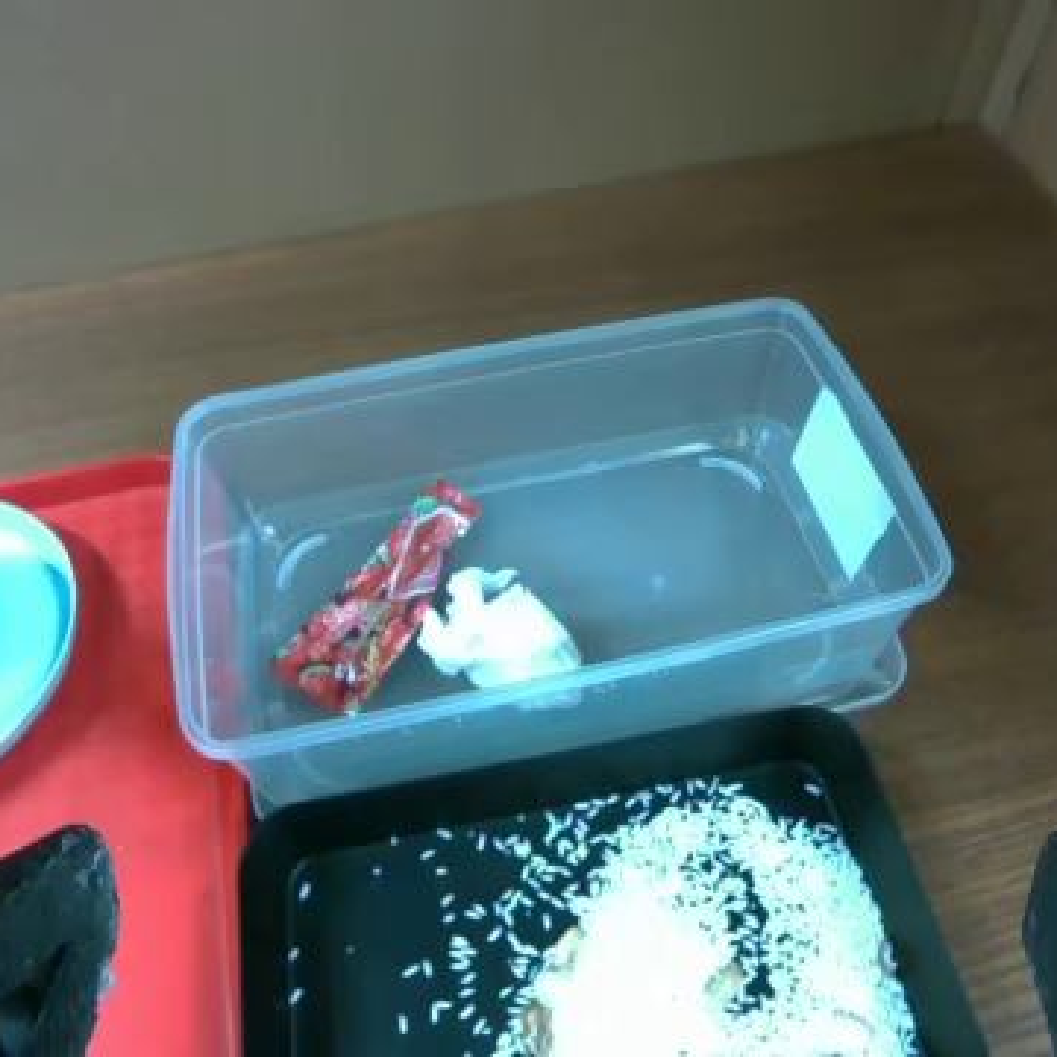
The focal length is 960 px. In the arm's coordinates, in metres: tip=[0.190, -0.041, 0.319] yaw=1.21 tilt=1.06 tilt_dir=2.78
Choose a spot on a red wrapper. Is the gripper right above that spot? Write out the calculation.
Red wrapper: at (333, 662)
Where the gripper would land: below the image
Offset right in the image ≈ -0.112 m
Offset up in the image ≈ 0.187 m
Image right, in the arm's axes = (cos(yaw), sin(yaw)) = (cos(1.21), sin(1.21)) = (0.353, 0.936)
Image up, in the arm's axes = (-sin(yaw), cos(yaw)) = (-0.936, 0.353)
Move = offset right × image right + offset up × image up = -0.112 × (0.353, 0.936) + 0.187 × (-0.936, 0.353) = (-0.215, -0.039) m
New position = tip + move = (0.190, -0.041) + (-0.215, -0.039) = (-0.025, -0.080) m
Distance to move = √((-0.215)² + (-0.039)²) = 0.219 m
Lined up (within 0.02 m)? 0.219 ≥ 0.02, so no
